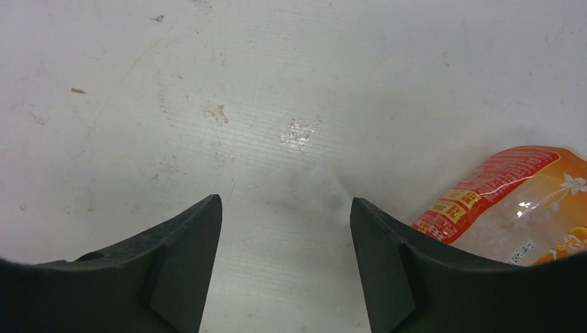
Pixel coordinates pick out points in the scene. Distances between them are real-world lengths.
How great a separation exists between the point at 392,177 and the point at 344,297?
10.3 centimetres

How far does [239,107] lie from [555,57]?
25.1cm

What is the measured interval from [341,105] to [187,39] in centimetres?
13.9

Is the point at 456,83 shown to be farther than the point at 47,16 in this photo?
No

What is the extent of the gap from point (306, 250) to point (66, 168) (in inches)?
8.44

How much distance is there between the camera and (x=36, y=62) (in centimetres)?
25.5

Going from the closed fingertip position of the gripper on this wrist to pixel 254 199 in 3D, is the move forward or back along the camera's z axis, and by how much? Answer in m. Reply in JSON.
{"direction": "forward", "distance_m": 0.094}

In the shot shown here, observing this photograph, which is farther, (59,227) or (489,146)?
(59,227)

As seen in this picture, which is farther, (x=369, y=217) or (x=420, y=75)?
(x=420, y=75)

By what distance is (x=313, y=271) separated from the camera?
240 millimetres

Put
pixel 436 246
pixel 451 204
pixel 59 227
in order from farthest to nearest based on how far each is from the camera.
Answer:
pixel 59 227, pixel 451 204, pixel 436 246

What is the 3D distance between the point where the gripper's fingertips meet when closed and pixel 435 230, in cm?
9.9

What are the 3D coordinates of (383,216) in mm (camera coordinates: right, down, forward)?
(35, 19, 114)

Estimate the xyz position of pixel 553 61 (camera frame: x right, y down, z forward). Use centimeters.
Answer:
(20.4, -8.1, 23.1)

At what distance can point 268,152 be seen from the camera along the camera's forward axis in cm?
24.3

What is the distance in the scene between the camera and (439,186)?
0.23 meters

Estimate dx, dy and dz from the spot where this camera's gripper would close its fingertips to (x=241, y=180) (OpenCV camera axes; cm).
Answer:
(-3.8, -0.6, 9.5)

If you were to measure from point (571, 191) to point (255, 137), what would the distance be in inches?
8.00

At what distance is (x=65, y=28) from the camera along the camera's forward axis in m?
0.25

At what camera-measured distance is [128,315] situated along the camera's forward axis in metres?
0.07

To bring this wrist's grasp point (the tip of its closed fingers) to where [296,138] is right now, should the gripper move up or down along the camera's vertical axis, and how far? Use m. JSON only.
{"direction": "up", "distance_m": 0.040}

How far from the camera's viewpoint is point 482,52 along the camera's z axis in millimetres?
234

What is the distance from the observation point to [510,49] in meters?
0.23

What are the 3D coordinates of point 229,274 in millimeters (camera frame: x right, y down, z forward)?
(-50, 88, 244)

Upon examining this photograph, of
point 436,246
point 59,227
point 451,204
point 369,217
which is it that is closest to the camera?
point 436,246

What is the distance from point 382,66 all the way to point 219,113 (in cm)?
13.6

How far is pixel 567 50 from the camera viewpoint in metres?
0.23
